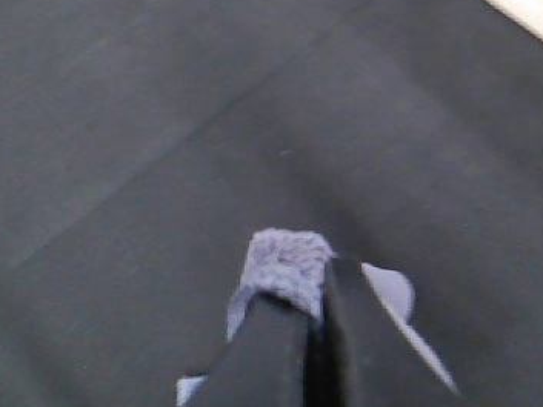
The surface at 34,380 sits 21 inches from the camera.
In this image, the depth of the surface at 153,26 is roughly 25 inches.
Between the surface at 405,66 and the surface at 326,318, the more distant from the lens is the surface at 405,66.
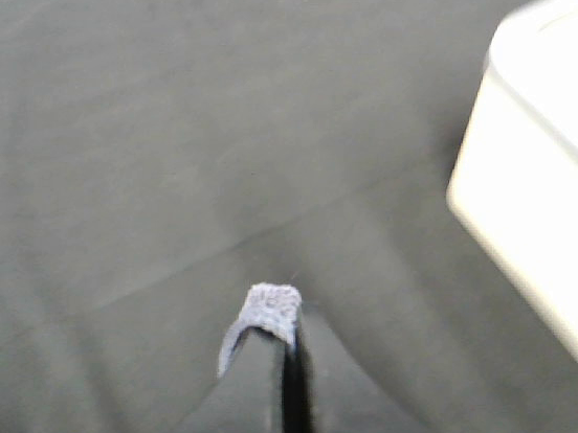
The surface at 473,141 sits 20 inches from the camera.
In this image, the depth of the surface at 422,253 is roughly 23 inches.
Between the surface at 513,306 and the surface at 308,116, the more distant from the lens is the surface at 308,116.
